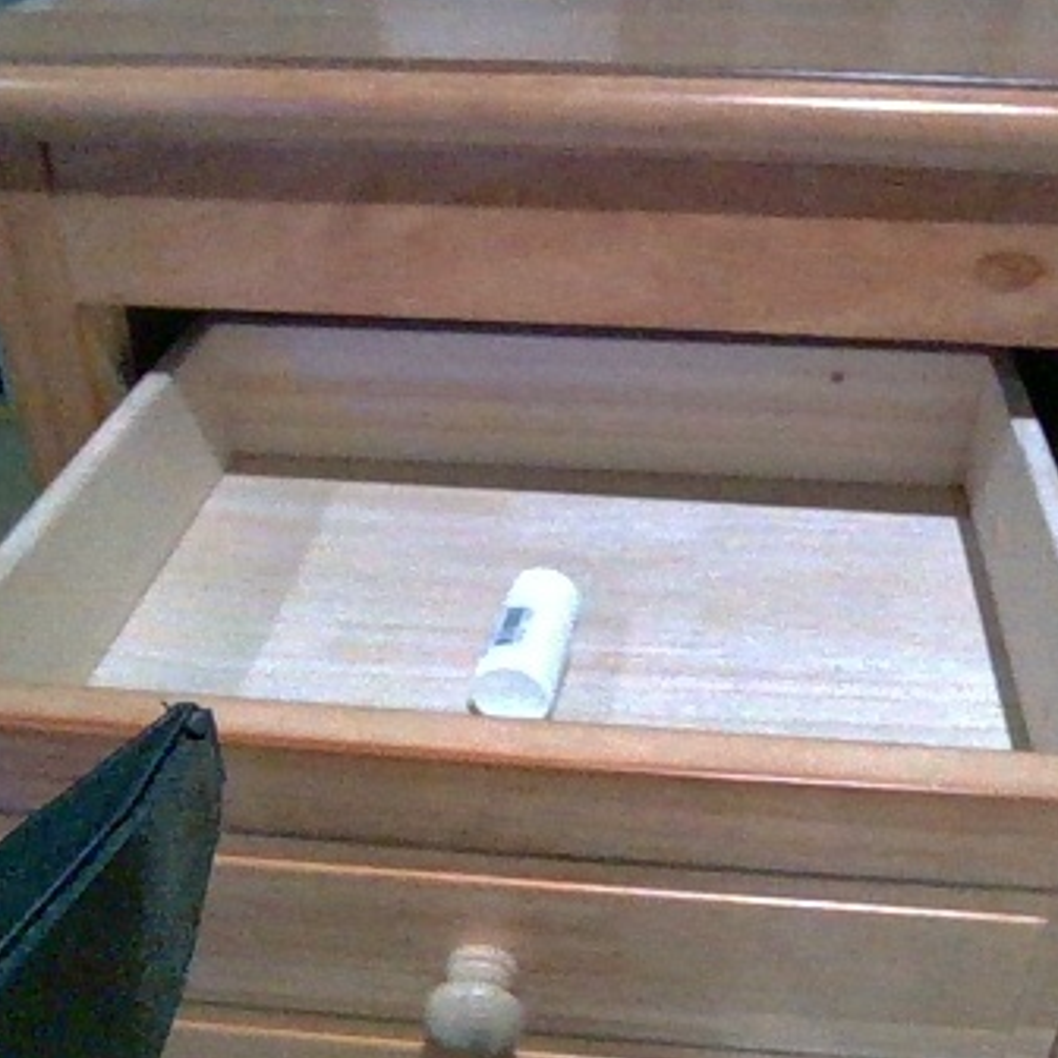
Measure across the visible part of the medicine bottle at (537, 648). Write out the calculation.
Real size ~ 2.7 cm
Endpoints: (493, 634), (567, 659)
Size in the image = sqrt((567 - 493)**2 + (659 - 634)**2) = 78 px
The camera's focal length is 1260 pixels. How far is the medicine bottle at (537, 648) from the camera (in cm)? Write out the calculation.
Distance = focal length * real size / size in the image = 1260 * 2.7 / 78 = 43.6 cm
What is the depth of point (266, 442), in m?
0.54
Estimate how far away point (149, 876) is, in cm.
8.7
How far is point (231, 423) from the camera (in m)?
0.54
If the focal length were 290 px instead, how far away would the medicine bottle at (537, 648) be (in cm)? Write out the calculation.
Distance = focal length * real size / size in the image = 290 * 2.7 / 78 = 10.0 cm
